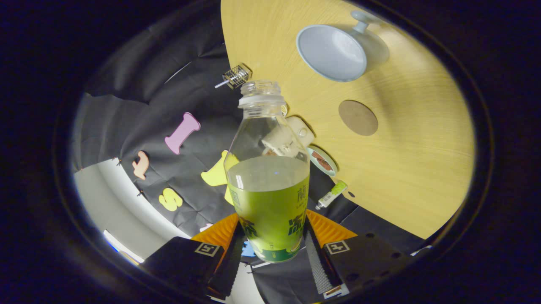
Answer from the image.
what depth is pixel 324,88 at About 29.1cm.
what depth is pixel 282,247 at About 9.7cm.
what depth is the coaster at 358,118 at About 27.3cm.
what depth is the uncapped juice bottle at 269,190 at About 7.8cm.
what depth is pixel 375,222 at About 62.0cm.
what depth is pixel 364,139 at About 31.7cm.
